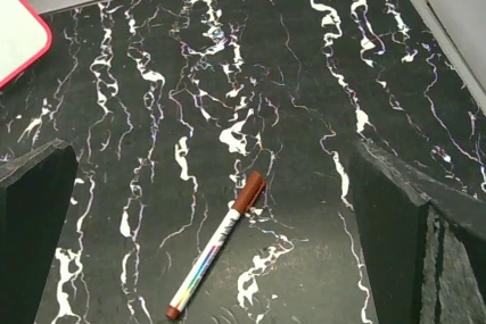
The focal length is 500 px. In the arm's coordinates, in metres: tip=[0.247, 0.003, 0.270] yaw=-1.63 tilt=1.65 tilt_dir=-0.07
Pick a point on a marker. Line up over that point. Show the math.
Marker: at (215, 246)
Where the gripper would land: below the image
Offset right in the image ~ -0.050 m
Offset up in the image ~ 0.102 m
Image right, in the arm's axes = (cos(yaw), sin(yaw)) = (cos(-1.63), sin(-1.63)) = (-0.059, -0.998)
Image up, in the arm's axes = (-sin(yaw), cos(yaw)) = (0.998, -0.059)
Move = offset right * image right + offset up * image up = -0.050 * (-0.059, -0.998) + 0.102 * (0.998, -0.059) = (0.105, 0.044) m
Goal = tip + move = (0.247, 0.003) + (0.105, 0.044) = (0.352, 0.047) m
Distance to move = sqrt(0.105**2 + 0.044**2) = 0.114 m
Lined up before the move (within 0.02 m)? 0.114 >= 0.02, so no
